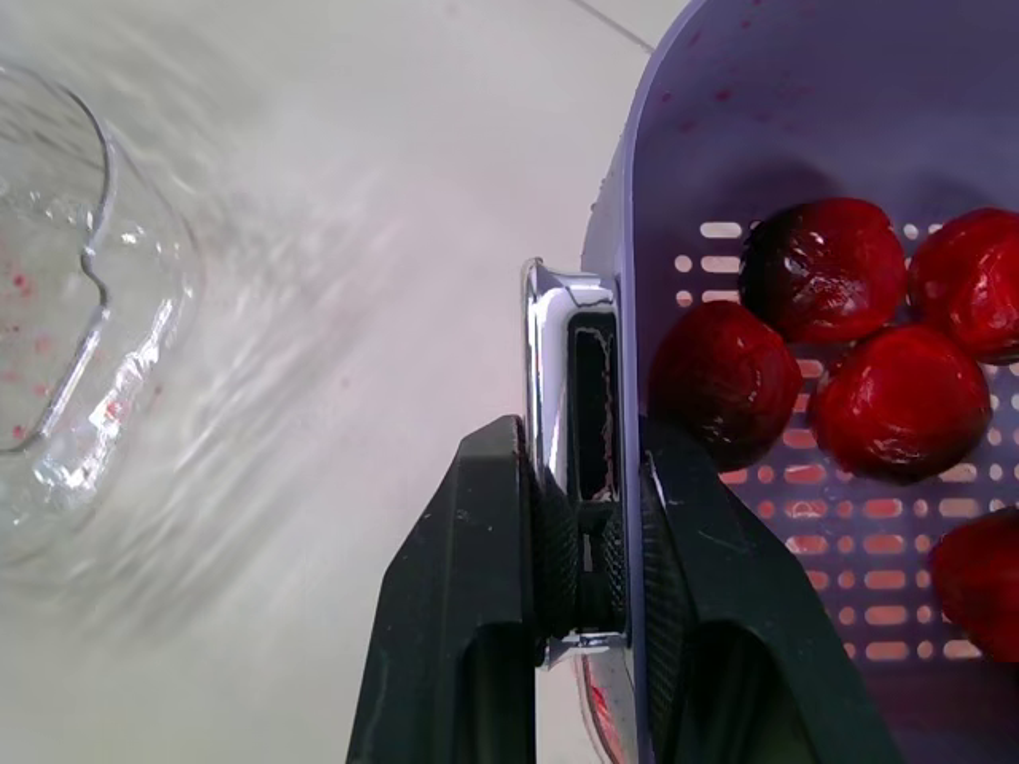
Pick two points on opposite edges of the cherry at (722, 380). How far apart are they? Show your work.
Physical span ≈ 2.7 cm
Endpoints: (666, 338), (783, 427)
Span in the image = sqrt((783 - 666)^2 + (427 - 338)^2) = 147 px
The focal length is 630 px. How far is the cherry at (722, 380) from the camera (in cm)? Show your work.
Depth = focal length * physical span / span in the image = 630 * 2.7 / 147 = 11.6 cm
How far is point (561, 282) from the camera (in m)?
0.075
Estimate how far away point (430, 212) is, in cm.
25.0
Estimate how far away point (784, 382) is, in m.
0.113
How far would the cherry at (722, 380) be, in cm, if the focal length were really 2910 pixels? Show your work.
Depth = focal length * physical span / span in the image = 2910 * 2.7 / 147 = 53.4 cm
